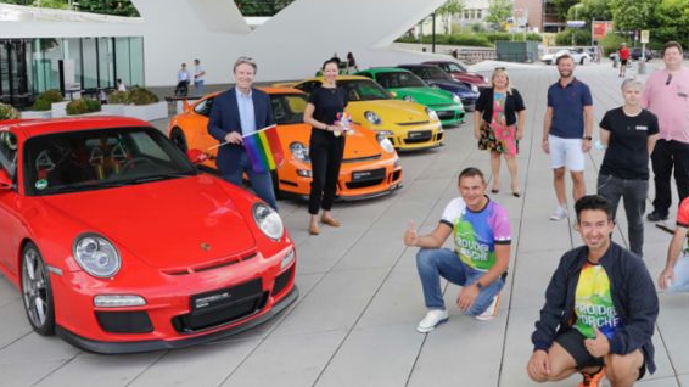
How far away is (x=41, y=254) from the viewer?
196 inches

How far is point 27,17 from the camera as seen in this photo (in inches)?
1029

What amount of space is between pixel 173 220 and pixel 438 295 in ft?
6.20

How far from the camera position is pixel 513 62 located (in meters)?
58.2

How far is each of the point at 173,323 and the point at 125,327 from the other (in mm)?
289

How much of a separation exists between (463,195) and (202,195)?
2009 millimetres

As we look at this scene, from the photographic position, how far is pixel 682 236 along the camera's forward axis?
511cm

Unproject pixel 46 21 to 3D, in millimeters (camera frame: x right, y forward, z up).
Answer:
(-9951, 25775, 5758)

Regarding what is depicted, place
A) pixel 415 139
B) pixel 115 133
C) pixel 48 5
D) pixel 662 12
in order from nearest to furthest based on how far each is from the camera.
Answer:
pixel 115 133
pixel 415 139
pixel 48 5
pixel 662 12

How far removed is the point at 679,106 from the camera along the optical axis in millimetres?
7309

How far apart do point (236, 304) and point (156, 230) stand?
0.75 m

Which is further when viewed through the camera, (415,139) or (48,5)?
(48,5)

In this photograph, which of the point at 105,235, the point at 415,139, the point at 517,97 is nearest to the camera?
the point at 105,235

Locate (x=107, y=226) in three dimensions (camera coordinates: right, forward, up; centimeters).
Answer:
(-157, 510, -22)

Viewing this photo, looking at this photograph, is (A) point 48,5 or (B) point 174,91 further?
(A) point 48,5

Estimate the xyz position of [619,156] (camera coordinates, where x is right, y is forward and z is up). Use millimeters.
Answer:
(2306, 6464, 312)

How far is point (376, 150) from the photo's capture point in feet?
32.0

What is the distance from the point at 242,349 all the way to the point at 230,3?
28.0 meters

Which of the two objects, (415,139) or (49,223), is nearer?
(49,223)

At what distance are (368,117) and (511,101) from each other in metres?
3.66

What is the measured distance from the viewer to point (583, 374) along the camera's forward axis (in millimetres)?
4073

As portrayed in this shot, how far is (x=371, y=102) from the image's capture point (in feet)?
43.3

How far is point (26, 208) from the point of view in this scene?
17.8 ft
